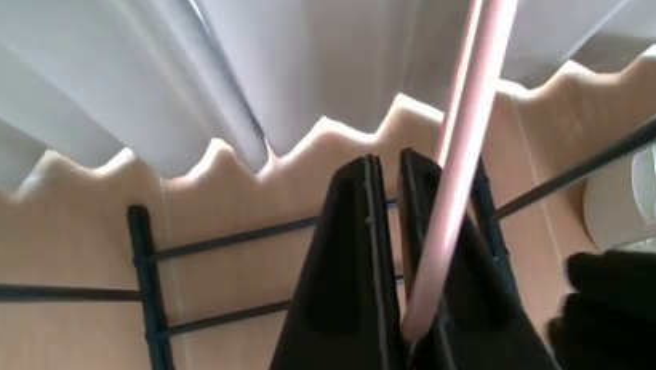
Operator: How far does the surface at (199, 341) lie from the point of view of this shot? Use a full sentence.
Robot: Looking through the camera, the surface at (199, 341) is about 112.9 cm away.
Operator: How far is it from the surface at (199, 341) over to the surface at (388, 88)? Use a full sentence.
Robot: The distance from the surface at (199, 341) to the surface at (388, 88) is 67.1 cm.
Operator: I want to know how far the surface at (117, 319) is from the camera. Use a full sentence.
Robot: The depth at the surface at (117, 319) is 114.4 cm.
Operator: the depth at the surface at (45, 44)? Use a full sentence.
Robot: The surface at (45, 44) is at a depth of 62.8 cm.
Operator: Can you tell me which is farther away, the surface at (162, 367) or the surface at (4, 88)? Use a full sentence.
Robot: Of the two, the surface at (162, 367) and the surface at (4, 88), the farther is the surface at (162, 367).
